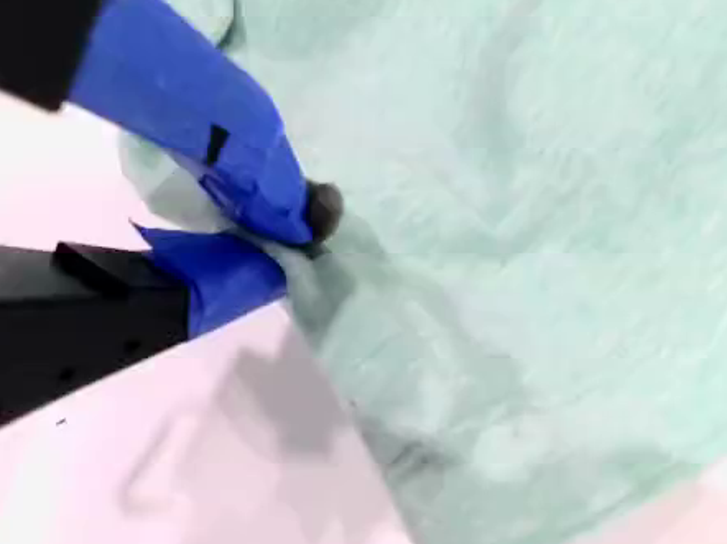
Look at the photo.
Depth order question: does the surface at column 18, row 199 come after the surface at column 291, row 437 going away from the camera? yes
How far does the surface at column 273, row 426 lie from the point of view of this shot? I need it in cm. Digits only. 16.6
Does the camera see the surface at column 704, row 538 at a greater distance than the surface at column 186, row 452? no
